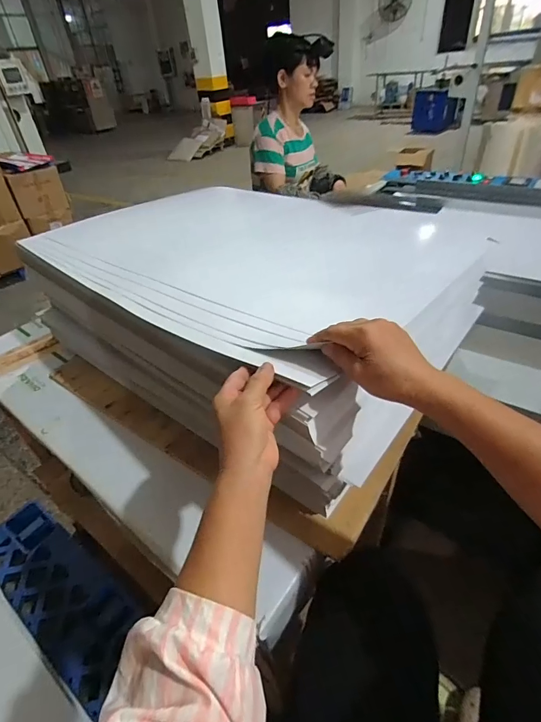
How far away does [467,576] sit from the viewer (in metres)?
1.098

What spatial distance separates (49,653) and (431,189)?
2328 mm

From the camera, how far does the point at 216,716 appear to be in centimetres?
27.0

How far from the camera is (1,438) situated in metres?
1.825

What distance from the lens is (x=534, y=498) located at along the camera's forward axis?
30.6 centimetres

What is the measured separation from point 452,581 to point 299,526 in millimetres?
858

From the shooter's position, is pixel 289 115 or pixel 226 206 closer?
pixel 226 206

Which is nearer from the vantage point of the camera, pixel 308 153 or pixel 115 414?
pixel 115 414

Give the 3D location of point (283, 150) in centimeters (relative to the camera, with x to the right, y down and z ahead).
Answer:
(5.2, -82.9, 147.6)

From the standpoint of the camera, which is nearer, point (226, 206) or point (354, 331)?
point (354, 331)

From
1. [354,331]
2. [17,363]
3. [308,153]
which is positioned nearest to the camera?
[354,331]

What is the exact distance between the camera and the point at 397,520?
122.8 cm

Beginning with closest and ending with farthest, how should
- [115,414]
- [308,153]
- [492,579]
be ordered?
[115,414], [492,579], [308,153]

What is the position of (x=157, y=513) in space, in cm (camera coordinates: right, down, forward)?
(-18.4, 24.7, 60.8)

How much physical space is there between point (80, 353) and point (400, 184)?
1713 millimetres

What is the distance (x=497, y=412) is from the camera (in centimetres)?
32.6

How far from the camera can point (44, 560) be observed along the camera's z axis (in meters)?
1.223

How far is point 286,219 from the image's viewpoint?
91.6 cm

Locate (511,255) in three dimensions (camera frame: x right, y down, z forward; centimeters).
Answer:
(100.2, -43.7, 155.9)

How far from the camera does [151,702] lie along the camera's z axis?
283 mm

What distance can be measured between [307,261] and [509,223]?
1169mm

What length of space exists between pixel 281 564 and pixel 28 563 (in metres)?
1.143

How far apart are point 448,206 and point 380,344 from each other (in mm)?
1647
